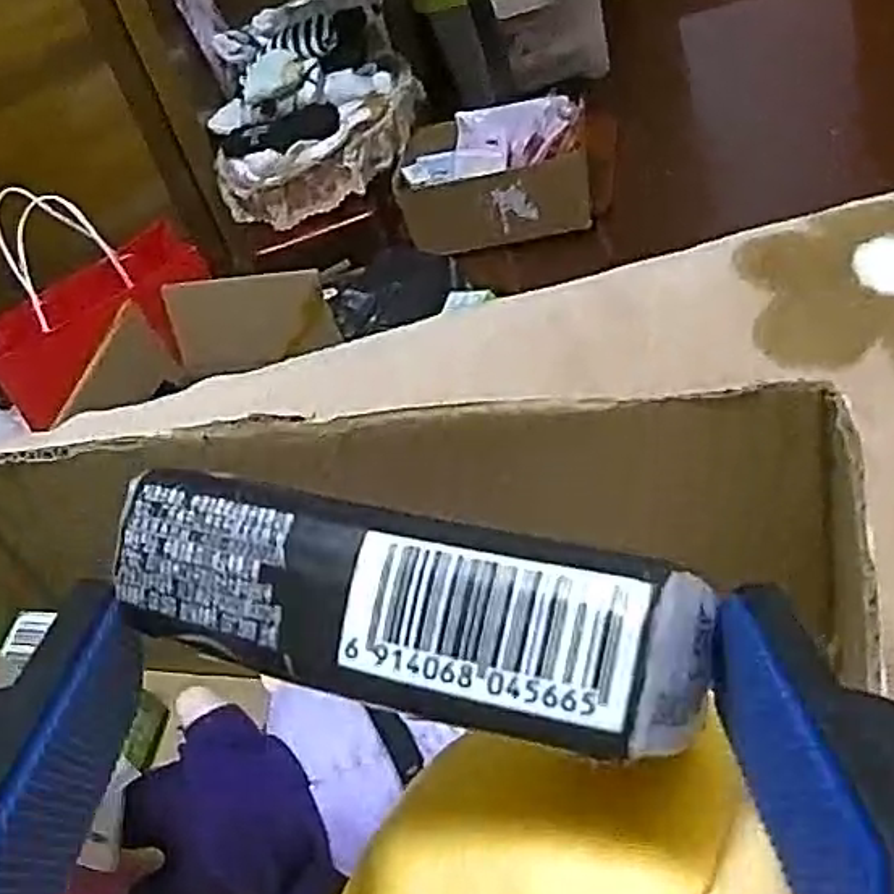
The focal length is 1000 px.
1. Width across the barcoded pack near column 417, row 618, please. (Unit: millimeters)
Roughly 20 mm
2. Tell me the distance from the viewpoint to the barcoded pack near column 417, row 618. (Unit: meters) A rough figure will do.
Roughly 0.10 m
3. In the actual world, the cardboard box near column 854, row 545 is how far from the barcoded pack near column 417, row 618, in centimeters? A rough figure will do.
Roughly 9 cm
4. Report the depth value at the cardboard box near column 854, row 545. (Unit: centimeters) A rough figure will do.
Roughly 15 cm
